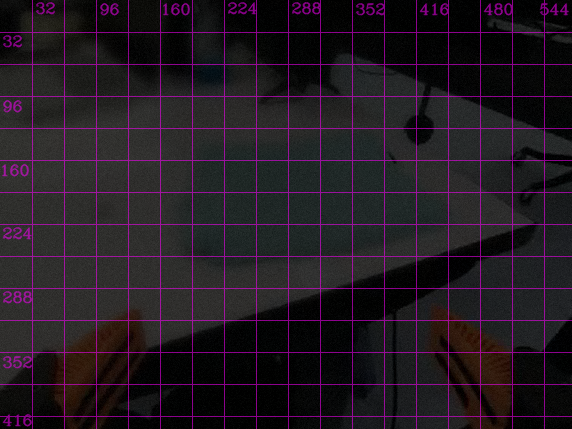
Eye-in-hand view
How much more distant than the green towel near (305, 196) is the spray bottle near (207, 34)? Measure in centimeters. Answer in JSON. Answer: {"estimate_cm": 30.1}
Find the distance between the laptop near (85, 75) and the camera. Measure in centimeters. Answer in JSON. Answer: {"estimate_cm": 73.5}
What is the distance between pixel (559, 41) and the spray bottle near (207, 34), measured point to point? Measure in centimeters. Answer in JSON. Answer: {"estimate_cm": 55.4}
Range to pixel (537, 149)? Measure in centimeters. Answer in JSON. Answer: {"estimate_cm": 216.3}
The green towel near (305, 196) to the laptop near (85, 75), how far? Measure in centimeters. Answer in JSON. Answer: {"estimate_cm": 59.8}
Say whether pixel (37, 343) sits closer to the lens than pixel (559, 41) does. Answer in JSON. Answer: {"estimate": true}
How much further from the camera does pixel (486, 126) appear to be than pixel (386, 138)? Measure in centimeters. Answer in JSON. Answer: {"estimate_cm": 188.6}
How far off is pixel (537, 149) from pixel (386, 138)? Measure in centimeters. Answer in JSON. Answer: {"estimate_cm": 211.4}
